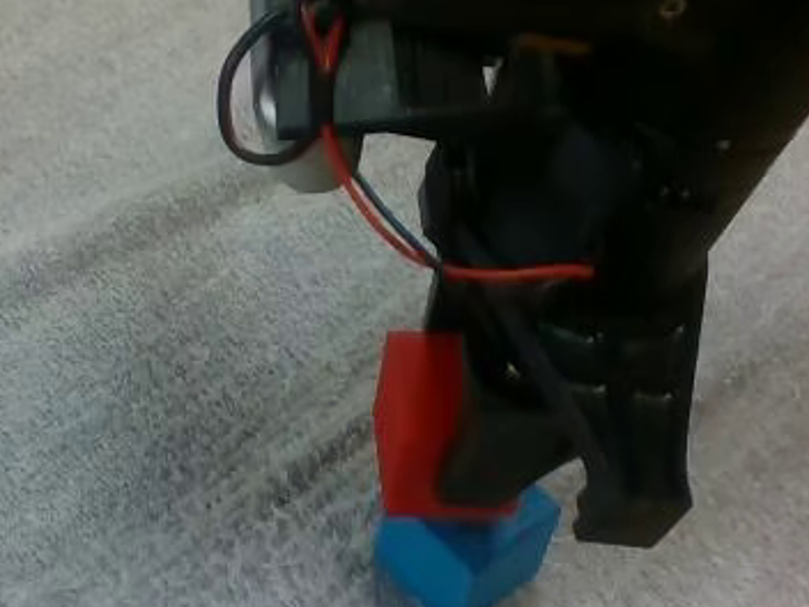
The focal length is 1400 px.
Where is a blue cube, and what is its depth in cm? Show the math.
Location: (460, 569)
Edge pixels: (394, 581), (545, 550)
Apparent span = √((545 - 394)² + (581 - 550)²) = 154 px
Real span ≈ 5.2 cm
Depth = focal length · real span / apparent span = 1400 · 5.2 / 154 = 47.3 cm
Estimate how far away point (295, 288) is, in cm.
56.3
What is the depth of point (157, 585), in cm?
47.2
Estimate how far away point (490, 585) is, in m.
0.46
